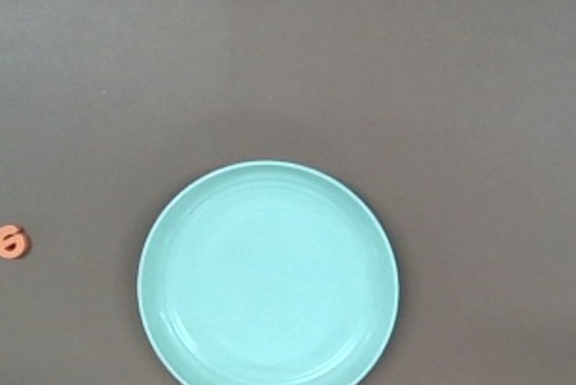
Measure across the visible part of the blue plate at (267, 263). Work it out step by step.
True span: about 19.8 cm
Edge pixels: (139, 289), (398, 289)
Span in the image = 398 - 139 = 259 px
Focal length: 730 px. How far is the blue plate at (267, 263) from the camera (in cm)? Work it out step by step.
Depth = focal length * true span / span in the image = 730 * 19.8 / 259 = 55.8 cm
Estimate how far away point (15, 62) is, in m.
0.554
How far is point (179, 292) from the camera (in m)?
0.571
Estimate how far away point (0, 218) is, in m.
0.573
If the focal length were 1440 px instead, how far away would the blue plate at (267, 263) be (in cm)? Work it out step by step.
Depth = focal length * true span / span in the image = 1440 * 19.8 / 259 = 110.1 cm
